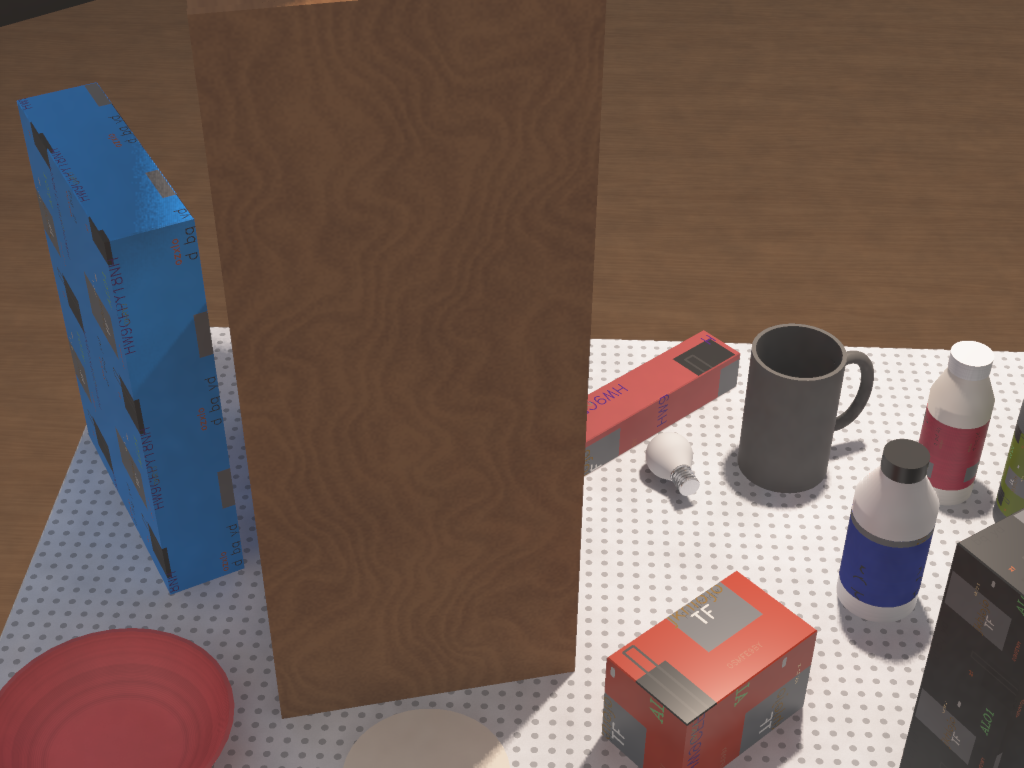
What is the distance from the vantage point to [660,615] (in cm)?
106.6

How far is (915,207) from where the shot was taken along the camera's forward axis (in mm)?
2653

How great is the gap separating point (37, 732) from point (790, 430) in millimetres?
557

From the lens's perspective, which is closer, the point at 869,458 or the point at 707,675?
the point at 707,675

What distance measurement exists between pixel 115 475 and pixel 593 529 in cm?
35.6

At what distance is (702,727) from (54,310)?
1731mm

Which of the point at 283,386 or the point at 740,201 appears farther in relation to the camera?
the point at 740,201

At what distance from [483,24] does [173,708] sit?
0.506m

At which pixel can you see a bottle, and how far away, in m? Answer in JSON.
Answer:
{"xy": [889, 535], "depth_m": 1.012}

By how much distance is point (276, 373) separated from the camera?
0.823 m

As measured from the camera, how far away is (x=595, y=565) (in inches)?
43.45

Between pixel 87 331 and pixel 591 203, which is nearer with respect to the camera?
pixel 591 203

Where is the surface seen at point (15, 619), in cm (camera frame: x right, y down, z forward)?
(-34.1, 16.2, 106.0)

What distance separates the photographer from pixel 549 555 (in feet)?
3.127

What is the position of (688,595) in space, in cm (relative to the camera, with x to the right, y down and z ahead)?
(12.4, 14.8, 108.1)

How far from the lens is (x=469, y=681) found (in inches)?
39.76

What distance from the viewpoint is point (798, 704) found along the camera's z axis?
996 millimetres

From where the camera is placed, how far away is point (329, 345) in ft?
2.689
